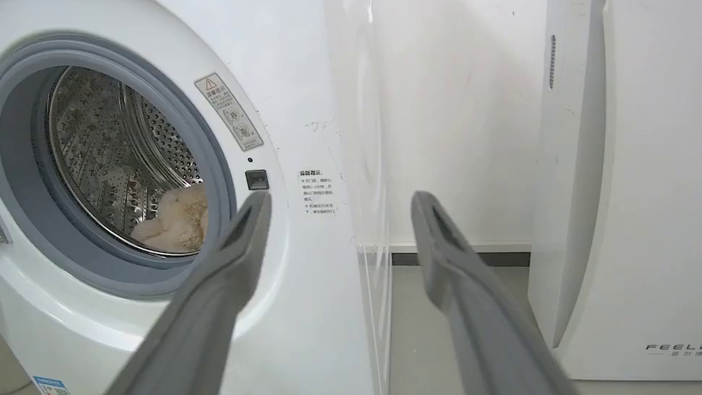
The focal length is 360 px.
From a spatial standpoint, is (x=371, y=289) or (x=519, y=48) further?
(x=519, y=48)

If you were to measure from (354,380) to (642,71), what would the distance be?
49.7cm

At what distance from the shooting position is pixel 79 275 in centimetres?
47.7

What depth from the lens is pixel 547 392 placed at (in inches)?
2.48

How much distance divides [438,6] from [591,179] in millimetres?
447

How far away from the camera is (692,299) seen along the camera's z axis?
1.675ft

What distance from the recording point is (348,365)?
439 mm

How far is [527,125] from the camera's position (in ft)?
2.55

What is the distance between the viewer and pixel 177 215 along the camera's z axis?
2.065ft

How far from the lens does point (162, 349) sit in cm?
6.2

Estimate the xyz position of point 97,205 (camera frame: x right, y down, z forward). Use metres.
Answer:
(-0.422, 0.013, 0.565)

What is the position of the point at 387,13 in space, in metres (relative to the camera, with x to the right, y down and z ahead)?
(0.076, -0.386, 0.726)

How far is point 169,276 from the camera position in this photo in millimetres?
466

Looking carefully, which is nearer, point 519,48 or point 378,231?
point 378,231

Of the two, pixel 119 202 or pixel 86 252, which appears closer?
pixel 86 252

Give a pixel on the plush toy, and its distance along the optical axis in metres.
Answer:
(180, 221), 0.622 metres

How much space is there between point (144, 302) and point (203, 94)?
1.046ft

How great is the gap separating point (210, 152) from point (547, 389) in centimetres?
35.7
